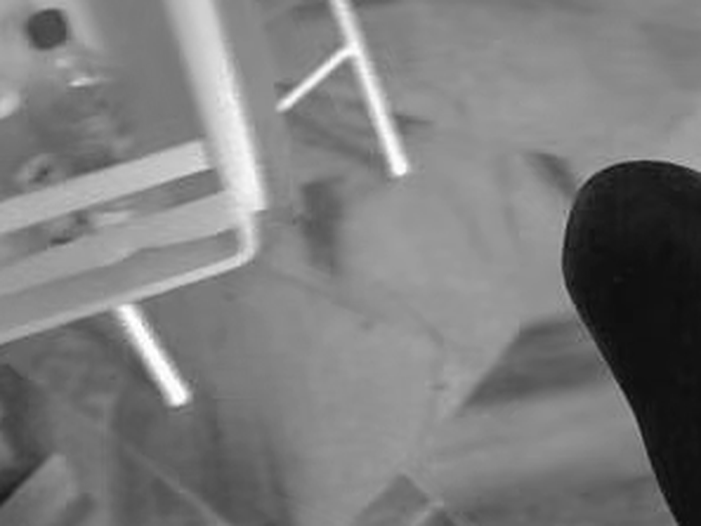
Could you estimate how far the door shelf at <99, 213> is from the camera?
65.7 centimetres.
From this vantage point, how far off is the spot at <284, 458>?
94.1 centimetres.
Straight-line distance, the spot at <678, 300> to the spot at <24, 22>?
58.3 centimetres.
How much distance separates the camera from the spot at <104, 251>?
67.2 centimetres.
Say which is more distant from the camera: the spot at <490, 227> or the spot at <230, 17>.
The spot at <490, 227>.
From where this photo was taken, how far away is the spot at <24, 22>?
59.5 centimetres.
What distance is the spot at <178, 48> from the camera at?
58.4 centimetres.
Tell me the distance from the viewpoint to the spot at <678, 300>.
8.7 centimetres.
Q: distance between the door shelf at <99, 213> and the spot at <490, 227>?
55.5 centimetres.
